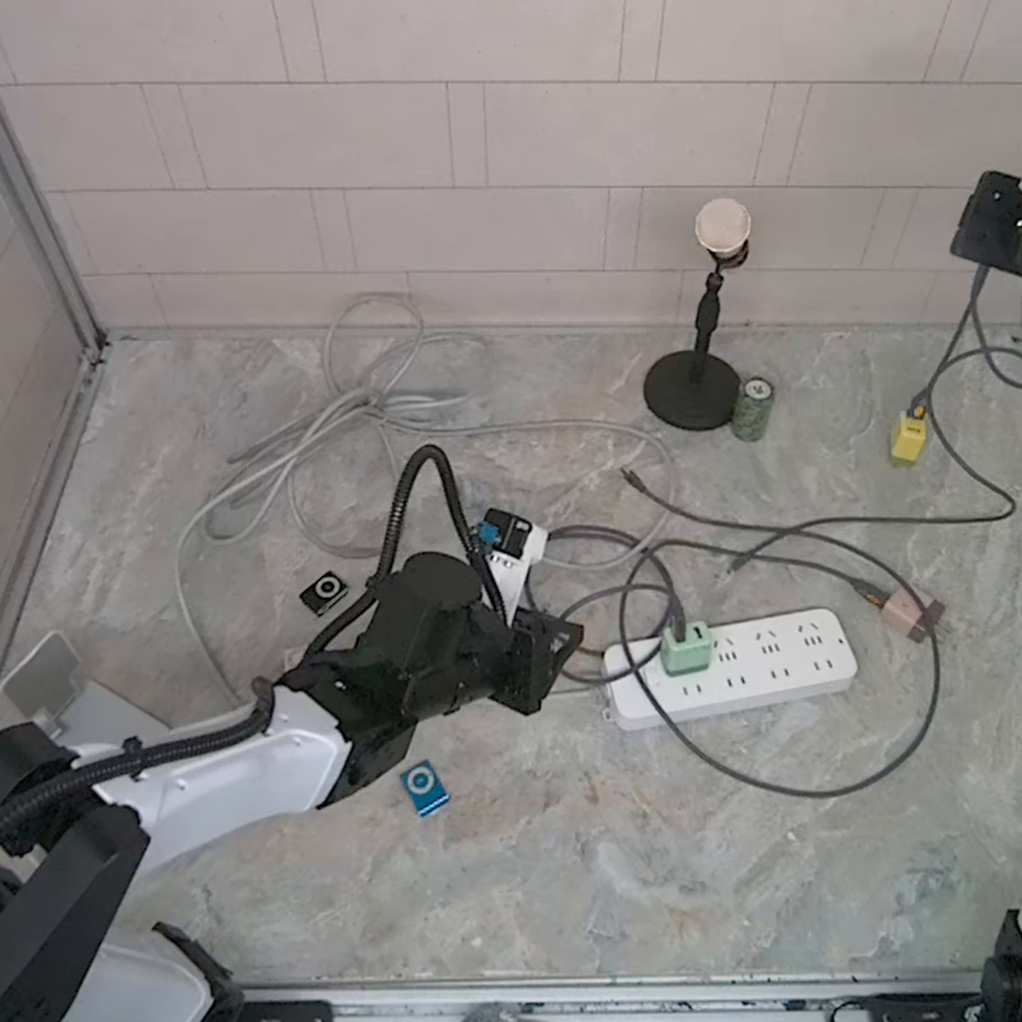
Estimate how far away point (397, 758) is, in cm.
66.9
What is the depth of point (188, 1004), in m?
0.609
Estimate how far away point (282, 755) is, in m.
0.566
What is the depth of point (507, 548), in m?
0.752
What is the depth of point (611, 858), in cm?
83.2
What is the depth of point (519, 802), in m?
0.861
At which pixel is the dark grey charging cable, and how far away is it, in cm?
(785, 541), 102.2 cm
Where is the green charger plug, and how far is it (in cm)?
(687, 654), 88.0 cm
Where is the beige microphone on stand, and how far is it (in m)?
(692, 391), 1.138 m
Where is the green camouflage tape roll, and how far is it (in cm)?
(755, 397), 106.6 cm
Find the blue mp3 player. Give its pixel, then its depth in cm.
(425, 788), 85.4 cm
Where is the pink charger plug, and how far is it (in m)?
(914, 617), 0.946 m
